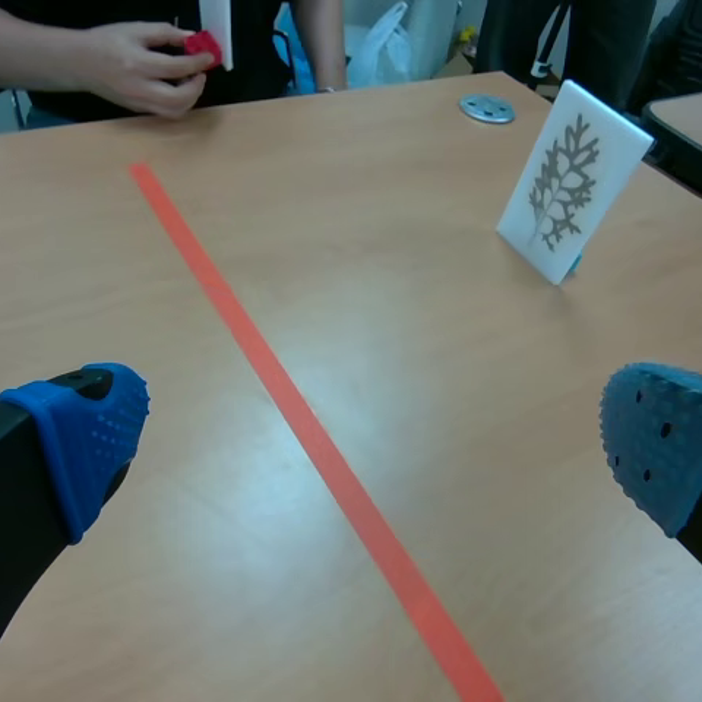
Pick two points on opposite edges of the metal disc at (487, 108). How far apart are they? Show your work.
True size ≈ 7.2 cm
Edge pixels: (459, 103), (515, 114)
Apparent size = √((515 - 459)² + (114 - 103)²) = 57 px
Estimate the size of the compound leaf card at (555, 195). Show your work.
True size ≈ 14.6 cm
Edge pixels: (519, 254), (611, 108)
Apparent size = √((611 - 519)² + (254 - 108)²) = 173 px
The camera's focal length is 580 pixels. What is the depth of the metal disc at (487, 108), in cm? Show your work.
Depth = focal length · true size / apparent size = 580 · 7.2 / 57 = 73.3 cm
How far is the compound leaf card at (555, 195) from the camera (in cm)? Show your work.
Depth = focal length · true size / apparent size = 580 · 14.6 / 173 = 48.9 cm
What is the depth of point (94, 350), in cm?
39.9
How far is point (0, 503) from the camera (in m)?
0.077
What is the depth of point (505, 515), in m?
0.358
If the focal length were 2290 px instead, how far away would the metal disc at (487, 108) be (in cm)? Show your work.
Depth = focal length · true size / apparent size = 2290 · 7.2 / 57 = 289.3 cm
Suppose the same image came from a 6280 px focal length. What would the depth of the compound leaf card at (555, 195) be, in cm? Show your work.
Depth = focal length · true size / apparent size = 6280 · 14.6 / 173 = 530.0 cm
